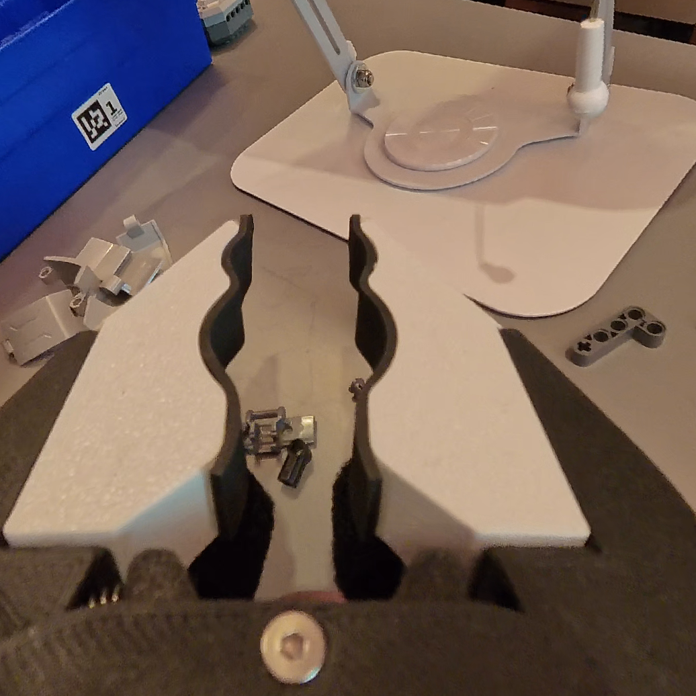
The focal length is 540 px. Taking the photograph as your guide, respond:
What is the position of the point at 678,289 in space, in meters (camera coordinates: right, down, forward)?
(0.126, -0.025, 0.221)

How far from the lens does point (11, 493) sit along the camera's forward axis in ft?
0.217

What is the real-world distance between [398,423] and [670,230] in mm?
212

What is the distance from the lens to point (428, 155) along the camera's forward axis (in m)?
0.281

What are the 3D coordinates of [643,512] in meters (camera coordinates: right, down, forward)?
(0.035, 0.019, 0.073)

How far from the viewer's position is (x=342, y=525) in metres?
0.194

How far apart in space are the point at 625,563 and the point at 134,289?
0.252 m

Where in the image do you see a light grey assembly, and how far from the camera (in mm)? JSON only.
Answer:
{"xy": [89, 285], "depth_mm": 269}

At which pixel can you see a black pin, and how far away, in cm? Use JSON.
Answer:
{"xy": [295, 466], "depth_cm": 20.1}

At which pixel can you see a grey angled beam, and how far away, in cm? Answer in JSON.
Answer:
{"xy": [619, 333], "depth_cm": 20.5}

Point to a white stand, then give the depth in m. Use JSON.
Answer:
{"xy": [563, 187], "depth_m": 0.259}

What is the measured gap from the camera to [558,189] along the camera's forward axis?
0.260 meters

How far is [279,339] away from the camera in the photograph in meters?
0.245

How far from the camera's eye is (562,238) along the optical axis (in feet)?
0.796

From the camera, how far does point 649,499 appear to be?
0.242 ft

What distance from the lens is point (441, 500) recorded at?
0.071 m
